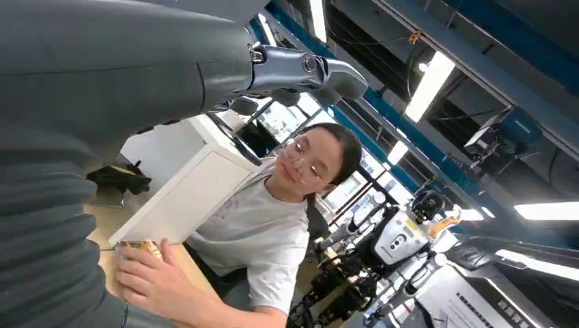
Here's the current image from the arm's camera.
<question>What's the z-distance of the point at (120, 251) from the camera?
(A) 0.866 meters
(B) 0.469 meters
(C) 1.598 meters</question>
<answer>B</answer>
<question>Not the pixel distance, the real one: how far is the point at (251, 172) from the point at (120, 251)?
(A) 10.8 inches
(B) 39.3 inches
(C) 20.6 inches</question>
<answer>A</answer>
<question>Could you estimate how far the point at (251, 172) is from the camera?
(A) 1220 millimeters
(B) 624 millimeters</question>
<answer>B</answer>
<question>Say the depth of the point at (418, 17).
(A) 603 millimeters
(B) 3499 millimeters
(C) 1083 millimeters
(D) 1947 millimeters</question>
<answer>D</answer>
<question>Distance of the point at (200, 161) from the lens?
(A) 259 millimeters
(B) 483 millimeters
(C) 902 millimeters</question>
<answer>B</answer>
